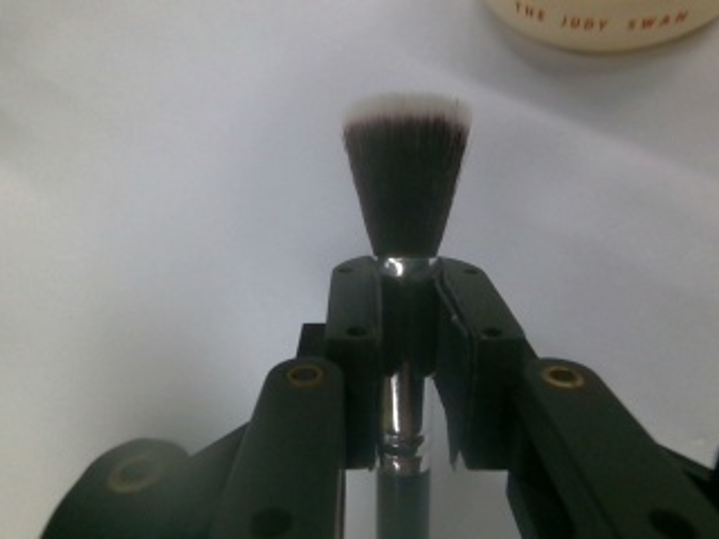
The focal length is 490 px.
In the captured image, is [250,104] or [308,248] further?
[250,104]

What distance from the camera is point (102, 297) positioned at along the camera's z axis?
0.194 m

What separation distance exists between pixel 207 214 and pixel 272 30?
93 millimetres

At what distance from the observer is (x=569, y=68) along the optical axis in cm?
17.8

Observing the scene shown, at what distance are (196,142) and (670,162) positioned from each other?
18.0cm

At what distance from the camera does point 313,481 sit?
0.161ft

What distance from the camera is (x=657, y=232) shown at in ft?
0.498

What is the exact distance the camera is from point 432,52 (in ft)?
0.640

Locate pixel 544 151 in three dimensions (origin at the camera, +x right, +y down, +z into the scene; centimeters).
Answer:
(6.5, -4.1, 17.0)

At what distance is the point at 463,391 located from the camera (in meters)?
0.073

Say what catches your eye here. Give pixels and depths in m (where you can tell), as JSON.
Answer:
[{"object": "holder", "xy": [603, 21]}, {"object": "makeup brush", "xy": [405, 178], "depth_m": 0.079}]

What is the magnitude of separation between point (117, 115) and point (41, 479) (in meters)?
0.156

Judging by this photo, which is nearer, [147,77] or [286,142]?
[286,142]

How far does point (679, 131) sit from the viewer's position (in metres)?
0.161

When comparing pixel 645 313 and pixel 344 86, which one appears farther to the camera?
pixel 344 86

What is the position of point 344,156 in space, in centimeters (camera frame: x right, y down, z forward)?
(-0.6, -4.4, 18.9)

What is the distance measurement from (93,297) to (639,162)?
0.208 meters

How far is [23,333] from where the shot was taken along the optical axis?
0.198 metres
